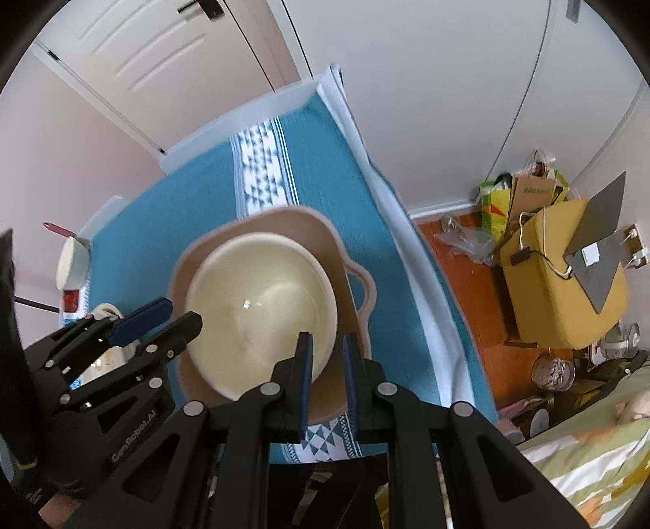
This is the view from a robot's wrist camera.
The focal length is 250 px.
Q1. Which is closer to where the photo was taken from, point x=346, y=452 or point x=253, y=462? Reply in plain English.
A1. Point x=253, y=462 is in front.

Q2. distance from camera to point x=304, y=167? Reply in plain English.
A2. About 9.0 inches from the camera.

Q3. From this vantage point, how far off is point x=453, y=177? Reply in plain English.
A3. Its depth is about 24.8 inches.

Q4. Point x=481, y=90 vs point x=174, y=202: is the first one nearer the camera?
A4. no

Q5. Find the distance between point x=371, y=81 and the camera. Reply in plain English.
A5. Roughly 12.8 inches.

